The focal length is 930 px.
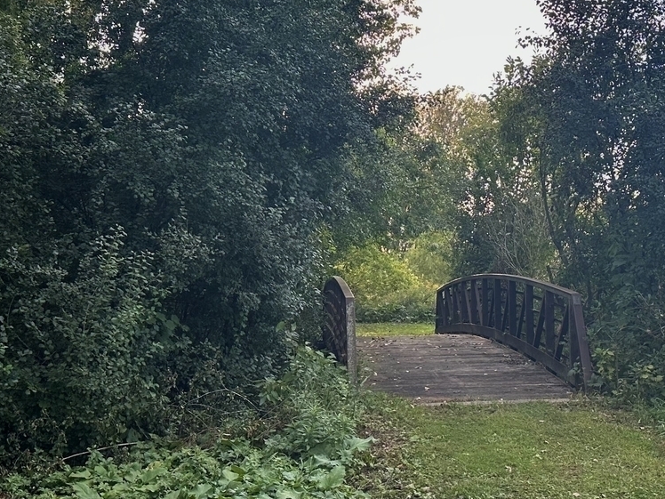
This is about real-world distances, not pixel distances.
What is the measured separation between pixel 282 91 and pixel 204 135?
30.5 inches

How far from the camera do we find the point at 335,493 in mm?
5234

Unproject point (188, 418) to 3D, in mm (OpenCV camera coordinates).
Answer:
(-987, 1197, 6939)

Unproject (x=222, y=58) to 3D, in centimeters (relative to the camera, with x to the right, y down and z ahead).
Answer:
(-88, -158, 794)

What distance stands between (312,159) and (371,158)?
141 centimetres

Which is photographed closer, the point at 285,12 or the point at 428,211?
the point at 285,12

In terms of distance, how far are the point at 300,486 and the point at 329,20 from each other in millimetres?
5268

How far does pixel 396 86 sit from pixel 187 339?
18.5 feet

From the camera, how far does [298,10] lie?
8.72 m

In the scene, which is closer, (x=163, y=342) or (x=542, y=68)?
(x=163, y=342)

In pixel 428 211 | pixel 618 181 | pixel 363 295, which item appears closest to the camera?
pixel 618 181

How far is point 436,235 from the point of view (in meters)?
22.6

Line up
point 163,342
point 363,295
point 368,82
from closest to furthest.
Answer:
point 163,342
point 368,82
point 363,295

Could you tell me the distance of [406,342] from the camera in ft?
41.5

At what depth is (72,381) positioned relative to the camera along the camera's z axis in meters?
6.15

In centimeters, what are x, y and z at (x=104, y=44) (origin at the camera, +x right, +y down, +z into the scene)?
(-191, -176, 840)

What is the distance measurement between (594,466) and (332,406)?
215 centimetres

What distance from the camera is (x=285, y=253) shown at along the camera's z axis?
26.8 ft

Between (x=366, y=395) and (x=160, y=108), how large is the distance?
2.98m

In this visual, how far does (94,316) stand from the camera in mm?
6343

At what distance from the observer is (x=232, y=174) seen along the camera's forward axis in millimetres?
7612

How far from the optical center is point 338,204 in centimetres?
996
